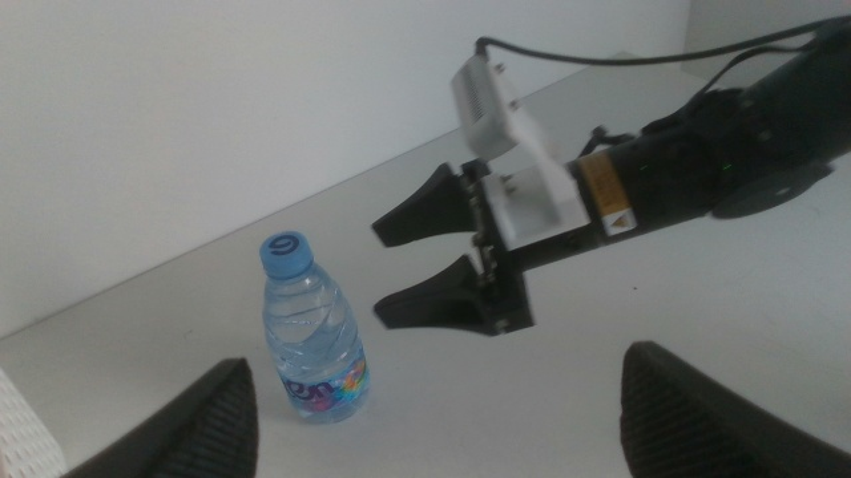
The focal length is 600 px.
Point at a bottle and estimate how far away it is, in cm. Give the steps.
Position in the image: (309, 319)
Opposite edges: (268, 341), (352, 311)
Apparent span = √((352 - 268)² + (341 - 311)²) = 89 px
Physical span ≈ 6.4 cm
Depth = focal length × physical span / apparent span = 600 × 6.4 / 89 = 43.1 cm
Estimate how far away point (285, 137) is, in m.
0.656
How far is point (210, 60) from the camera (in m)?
0.570
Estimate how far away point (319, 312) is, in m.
0.425
